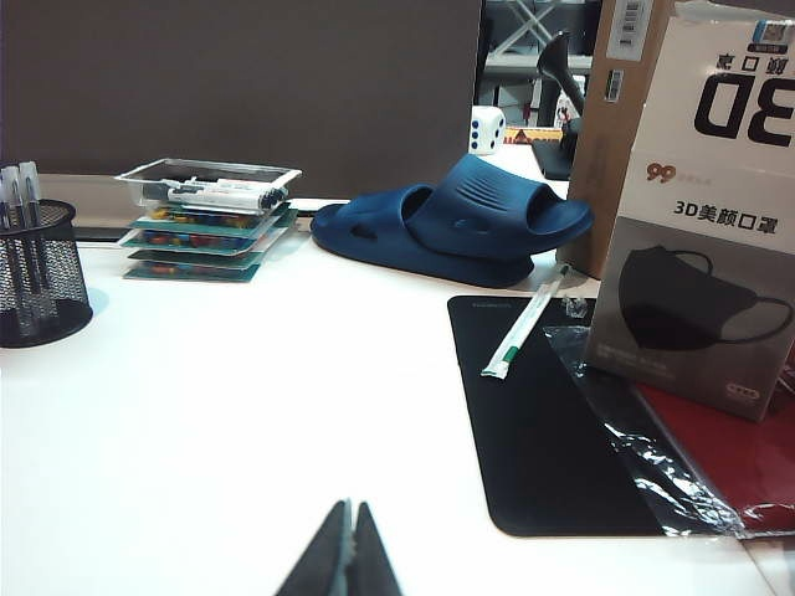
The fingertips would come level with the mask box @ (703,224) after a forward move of 273 mm.
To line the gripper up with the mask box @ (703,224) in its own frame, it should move 193 mm right and 68 mm down.
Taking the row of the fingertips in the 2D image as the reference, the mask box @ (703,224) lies above it.
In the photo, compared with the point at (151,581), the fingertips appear higher.
